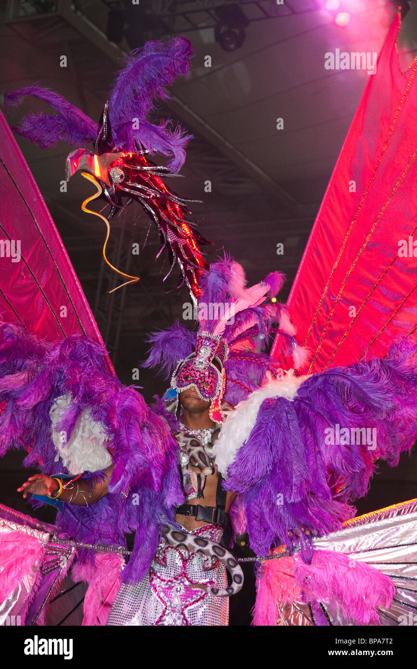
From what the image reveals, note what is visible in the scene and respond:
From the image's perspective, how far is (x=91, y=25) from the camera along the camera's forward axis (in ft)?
11.7

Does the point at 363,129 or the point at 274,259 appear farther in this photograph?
the point at 274,259

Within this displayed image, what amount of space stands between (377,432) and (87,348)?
88cm

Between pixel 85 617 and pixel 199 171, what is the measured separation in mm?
3397

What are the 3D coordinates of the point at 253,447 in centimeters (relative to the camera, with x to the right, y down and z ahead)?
(13, 32, 162)

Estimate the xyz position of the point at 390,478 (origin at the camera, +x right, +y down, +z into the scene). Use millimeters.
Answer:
(1455, 1147, 4578)

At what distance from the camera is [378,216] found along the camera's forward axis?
2016mm

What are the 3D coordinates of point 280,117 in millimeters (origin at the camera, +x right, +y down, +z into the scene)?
(501, -1523, 4020)

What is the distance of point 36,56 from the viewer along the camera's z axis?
3.73 m

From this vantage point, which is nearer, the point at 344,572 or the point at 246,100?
the point at 344,572

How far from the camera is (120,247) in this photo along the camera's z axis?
4.64 m

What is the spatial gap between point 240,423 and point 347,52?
9.21 ft

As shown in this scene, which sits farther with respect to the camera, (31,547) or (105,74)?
(105,74)

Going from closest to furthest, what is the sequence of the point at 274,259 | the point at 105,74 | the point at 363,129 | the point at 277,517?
the point at 277,517 < the point at 363,129 < the point at 105,74 < the point at 274,259

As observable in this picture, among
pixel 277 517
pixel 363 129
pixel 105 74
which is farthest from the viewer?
pixel 105 74

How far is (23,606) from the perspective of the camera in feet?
6.03

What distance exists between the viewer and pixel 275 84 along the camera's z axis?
12.6ft

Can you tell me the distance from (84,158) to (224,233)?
9.89ft

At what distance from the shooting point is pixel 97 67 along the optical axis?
3809mm

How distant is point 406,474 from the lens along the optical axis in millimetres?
4582

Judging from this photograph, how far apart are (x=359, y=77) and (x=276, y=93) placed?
0.56 metres

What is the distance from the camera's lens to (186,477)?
6.09 feet

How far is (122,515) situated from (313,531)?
1.93ft
